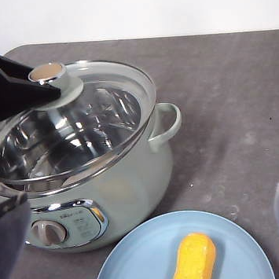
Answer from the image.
What's the planar correction from the current tool axis to the yellow corn seen at 192,265? Reply in plain English.
Answer: Go 4.1 centimeters to the right and 19.7 centimeters down.
I'm trying to aim at the light-blue plate seen at 244,277 — tell me the sideways and up/down shift. Reply in plain English.
Answer: 9.8 centimeters to the right and 21.8 centimeters down.
Suppose you drive the end effector forward by 60 centimeters. Would you still come up short of the pale green steamer seen at 126,183? Return a boolean.
Answer: false
How far must you still advance to be level with the yellow corn seen at 192,265? Reply in plain English.
Answer: Looks like 18.9 centimeters.
The pale green steamer seen at 126,183 sideways from the fingers: how far? Reply in plain English.
Answer: It's 3.3 centimeters to the left.
